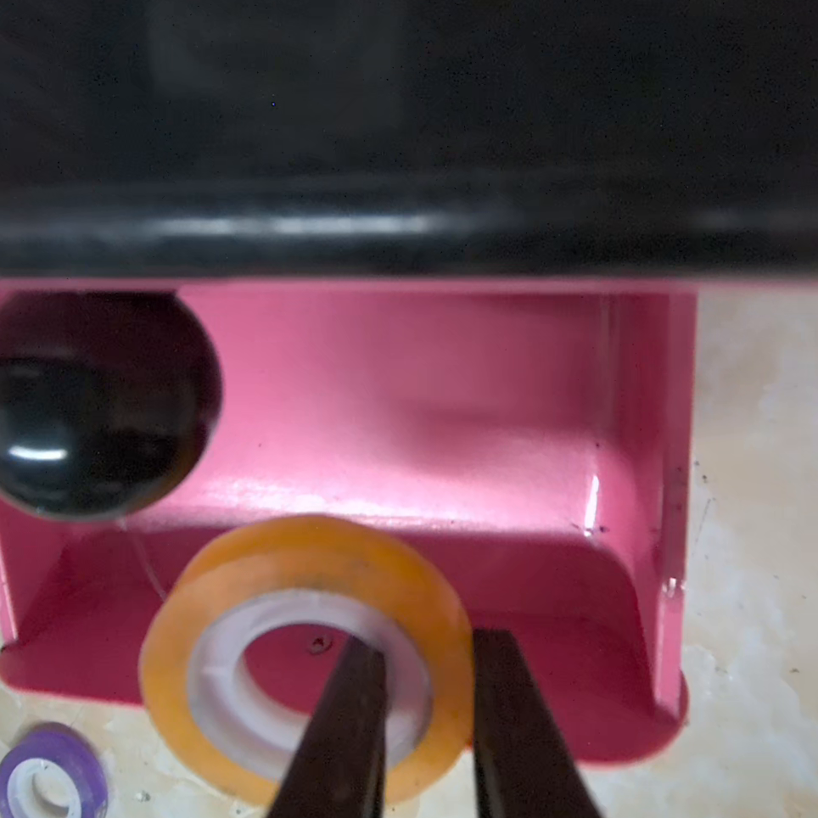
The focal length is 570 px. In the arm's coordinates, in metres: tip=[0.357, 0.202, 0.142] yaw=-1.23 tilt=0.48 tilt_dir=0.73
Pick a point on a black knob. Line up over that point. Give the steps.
Black knob: at (83, 403)
Where the gripper would land: (425, 679)
Offset right in the image ~ -0.036 m
Offset up in the image ~ 0.046 m
Image right, in the arm's axes = (cos(yaw), sin(yaw)) = (cos(-1.23), sin(-1.23)) = (0.334, -0.942)
Image up, in the arm's axes = (-sin(yaw), cos(yaw)) = (0.942, 0.334)
Move = offset right * image right + offset up * image up = -0.036 * (0.334, -0.942) + 0.046 * (0.942, 0.334) = (0.031, 0.049) m
Target = tip + move = (0.357, 0.202) + (0.031, 0.049) = (0.388, 0.251) m
Length of the move = sqrt(0.031**2 + 0.049**2) = 0.058 m
Already lined up (within 0.02 m)? 0.058 >= 0.02, so no
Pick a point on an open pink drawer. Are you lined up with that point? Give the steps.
Open pink drawer: at (441, 418)
Where the gripper would land: (425, 679)
Offset right in the image ~ -0.009 m (measured parallel to the ground, though from here the point appears right of the landing spot)
Offset up in the image ~ 0.032 m
Image right, in the arm's axes = (cos(yaw), sin(yaw)) = (cos(-1.23), sin(-1.23)) = (0.334, -0.942)
Image up, in the arm's axes = (-sin(yaw), cos(yaw)) = (0.942, 0.334)
Move = offset right * image right + offset up * image up = -0.009 * (0.334, -0.942) + 0.032 * (0.942, 0.334) = (0.027, 0.019) m
Target = tip + move = (0.357, 0.202) + (0.027, 0.019) = (0.384, 0.221) m
Length of the move = sqrt(0.027**2 + 0.019**2) = 0.033 m
Lined up (within 0.02 m)? 0.033 >= 0.02, so no
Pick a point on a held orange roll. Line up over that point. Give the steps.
Held orange roll: at (308, 558)
Where the gripper would land: (425, 679)
Offset right in the image ~ -0.016 m
Offset up in the image ~ 0.021 m
Image right, in the arm's axes = (cos(yaw), sin(yaw)) = (cos(-1.23), sin(-1.23)) = (0.334, -0.942)
Image up, in the arm's axes = (-sin(yaw), cos(yaw)) = (0.942, 0.334)
Move = offset right * image right + offset up * image up = -0.016 * (0.334, -0.942) + 0.021 * (0.942, 0.334) = (0.014, 0.022) m
Target = tip + move = (0.357, 0.202) + (0.014, 0.022) = (0.371, 0.224) m
Length of the move = sqrt(0.014**2 + 0.022**2) = 0.026 m
Already lined up (within 0.02 m)? 0.026 >= 0.02, so no
